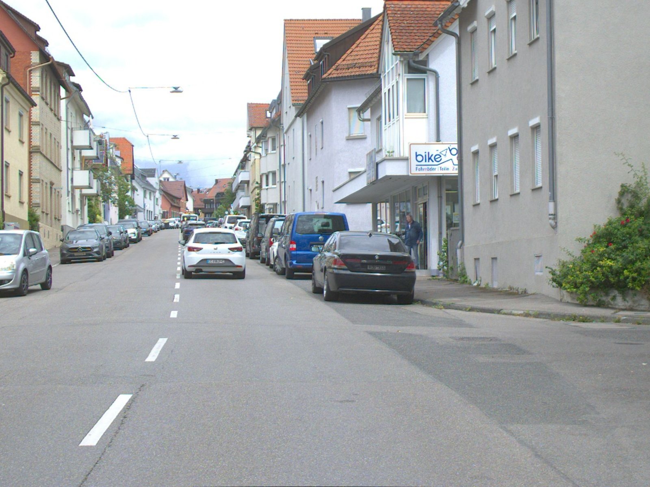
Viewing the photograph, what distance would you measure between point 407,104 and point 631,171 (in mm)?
16613

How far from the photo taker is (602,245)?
2608 cm

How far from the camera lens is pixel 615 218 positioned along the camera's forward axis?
26.3 meters

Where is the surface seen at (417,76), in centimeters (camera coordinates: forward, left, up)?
(4157, -275, 494)

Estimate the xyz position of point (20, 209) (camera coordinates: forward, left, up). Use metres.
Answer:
(61.41, 13.48, 1.51)

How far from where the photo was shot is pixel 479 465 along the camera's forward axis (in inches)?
360

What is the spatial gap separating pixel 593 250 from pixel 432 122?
15878 mm

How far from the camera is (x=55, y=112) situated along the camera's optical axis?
3021 inches

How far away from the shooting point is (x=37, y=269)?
32.5m

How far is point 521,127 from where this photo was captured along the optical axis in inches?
1192

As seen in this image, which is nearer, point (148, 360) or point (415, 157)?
point (148, 360)

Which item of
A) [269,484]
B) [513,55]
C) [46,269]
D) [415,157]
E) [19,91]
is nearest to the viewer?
[269,484]

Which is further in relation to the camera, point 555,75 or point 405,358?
point 555,75

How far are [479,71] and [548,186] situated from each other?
720 centimetres

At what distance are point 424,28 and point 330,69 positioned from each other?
31.7 meters

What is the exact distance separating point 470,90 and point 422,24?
2639 millimetres

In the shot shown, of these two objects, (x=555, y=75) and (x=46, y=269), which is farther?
(x=46, y=269)

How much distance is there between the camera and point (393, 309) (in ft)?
88.3

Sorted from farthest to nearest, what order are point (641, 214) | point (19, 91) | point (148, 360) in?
point (19, 91) → point (641, 214) → point (148, 360)

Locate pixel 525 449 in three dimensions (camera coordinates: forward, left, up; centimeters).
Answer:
(980, -141, -144)

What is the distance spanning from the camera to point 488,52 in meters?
33.8

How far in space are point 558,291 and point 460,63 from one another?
1548 cm

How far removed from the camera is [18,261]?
32.2 meters
